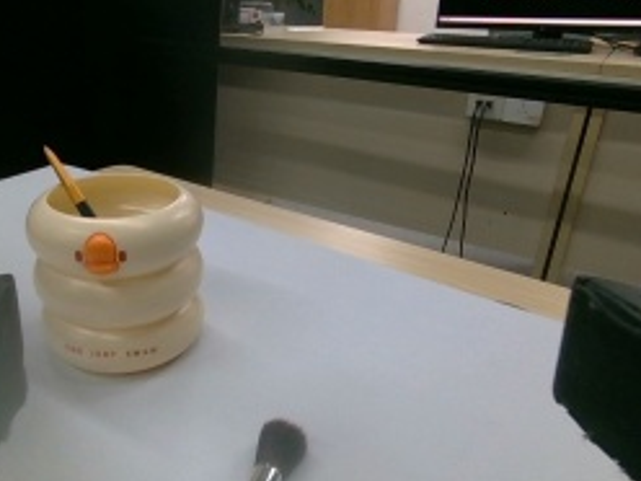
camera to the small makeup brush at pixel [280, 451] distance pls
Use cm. 26.6
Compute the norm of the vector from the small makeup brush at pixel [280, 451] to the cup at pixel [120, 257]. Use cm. 12.6
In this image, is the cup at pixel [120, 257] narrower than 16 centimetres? yep
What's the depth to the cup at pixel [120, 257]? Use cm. 29.2
